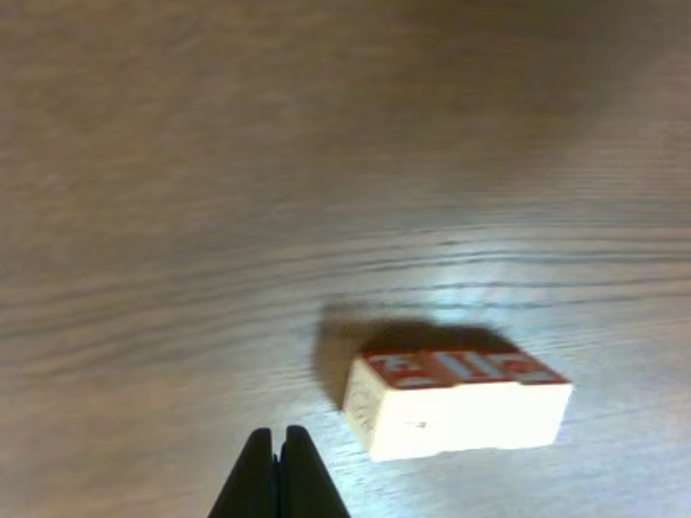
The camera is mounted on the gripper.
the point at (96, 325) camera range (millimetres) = 176
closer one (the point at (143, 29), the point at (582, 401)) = point at (143, 29)
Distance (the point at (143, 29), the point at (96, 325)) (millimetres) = 96
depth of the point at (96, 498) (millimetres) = 196
